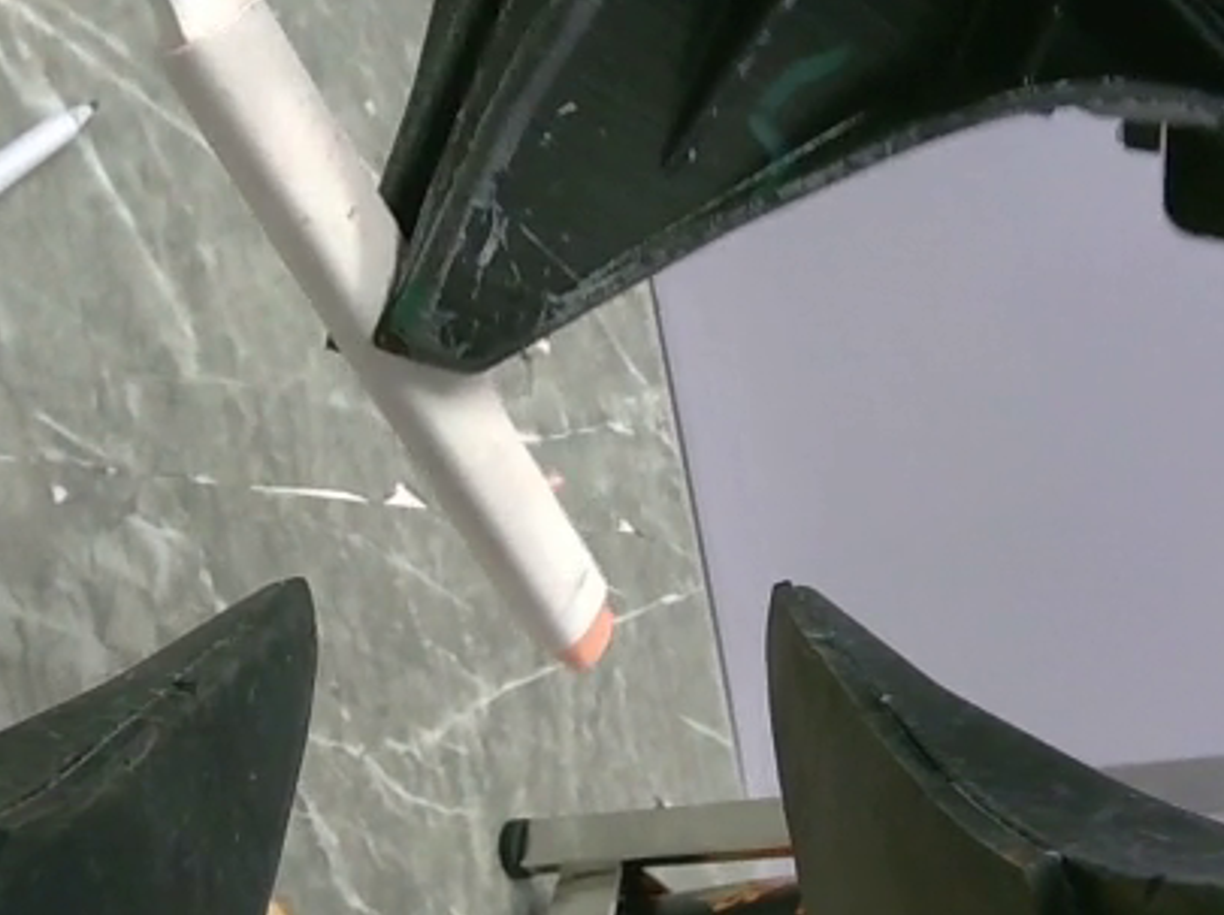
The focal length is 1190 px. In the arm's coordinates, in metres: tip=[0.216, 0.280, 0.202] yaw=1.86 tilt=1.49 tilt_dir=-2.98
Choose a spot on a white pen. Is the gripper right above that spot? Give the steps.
White pen: pixel (234, 67)
Spot straight below the gripper: (533, 609)
Offset right in the picture ≈ -0.065 m
Offset up in the picture ≈ 0.031 m
Picture right, in the arm's axes = (cos(yaw), sin(yaw)) = (cos(1.86), sin(1.86)) = (-0.285, 0.958)
Picture up, in the arm's axes = (-sin(yaw), cos(yaw)) = (-0.958, -0.285)
Move = offset right * picture right + offset up * picture up = -0.065 * (-0.285, 0.958) + 0.031 * (-0.958, -0.285) = (-0.011, -0.071) m
New position = tip + move = (0.216, 0.280) + (-0.011, -0.071) = (0.205, 0.209) m
Distance to move = sqrt((-0.011)^2 + (-0.071)^2) = 0.072 m
Lined up (within 0.02 m)? 0.072 >= 0.02, so no
